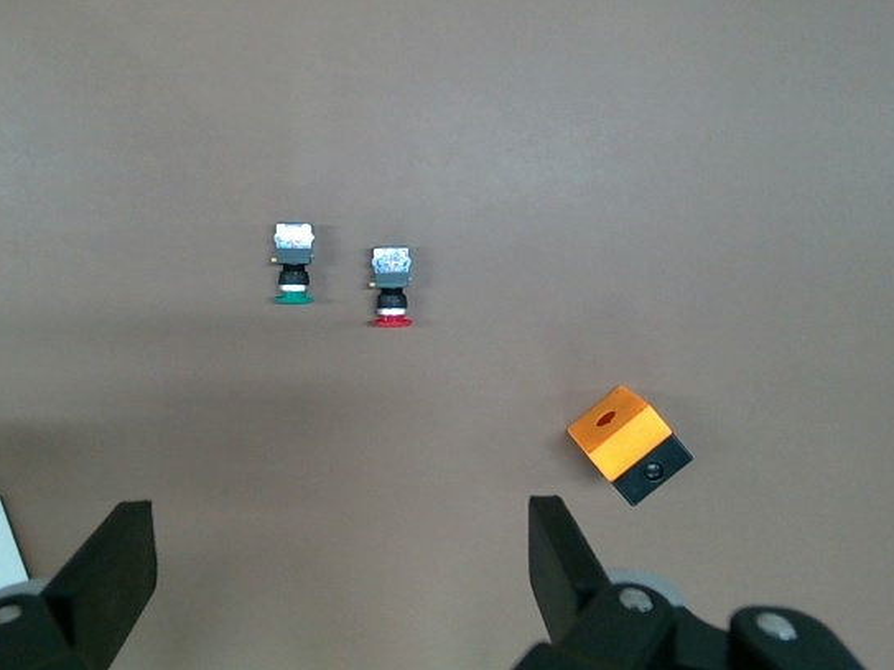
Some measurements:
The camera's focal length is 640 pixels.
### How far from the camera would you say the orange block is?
Roughly 56.3cm.

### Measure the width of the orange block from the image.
Roughly 7.1cm.

